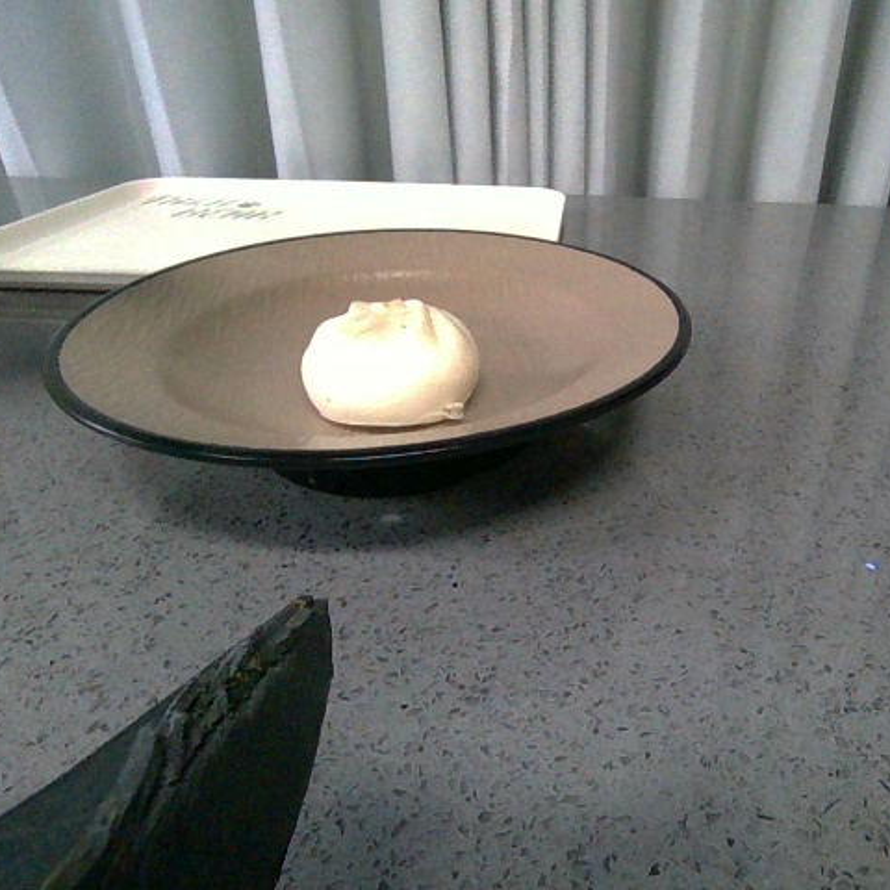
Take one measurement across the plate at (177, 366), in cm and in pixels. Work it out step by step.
True span ≈ 19.7 cm
Edges: (45, 374), (684, 349)
Apparent span = sqrt((684 - 45)^2 + (374 - 349)^2) = 639 px
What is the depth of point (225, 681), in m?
0.078
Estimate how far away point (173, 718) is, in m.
0.073
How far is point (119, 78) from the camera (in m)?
0.704
